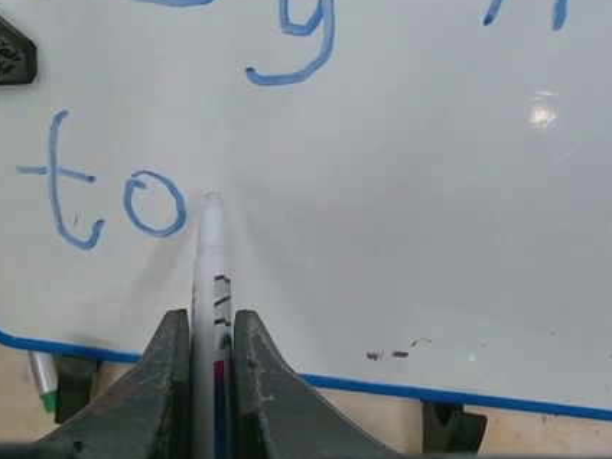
Which is nearer to us in this shot, the spot at column 549, row 70 or the spot at column 5, row 383?
1: the spot at column 549, row 70
2: the spot at column 5, row 383

1

Which object, the spot at column 383, row 352 or the spot at column 414, row 169, has more distance to the camera?
1: the spot at column 414, row 169
2: the spot at column 383, row 352

2

What's the range from the camera to the spot at column 168, row 137?
1: 0.103 meters
2: 0.196 meters

2

If I'm looking through this camera, how far away is the spot at column 342, row 286?
1: 0.406 meters
2: 0.230 meters
3: 0.130 meters

2

Where along the depth axis is the spot at column 490, row 361, counting from the camera?
1: 0.695 meters
2: 0.418 meters
3: 0.251 meters
4: 0.151 meters

3

How far apart, point to point, are the spot at column 549, row 70 and the spot at column 414, row 169?
1: 0.033 meters
2: 0.071 meters
3: 0.022 meters
4: 0.048 meters

4

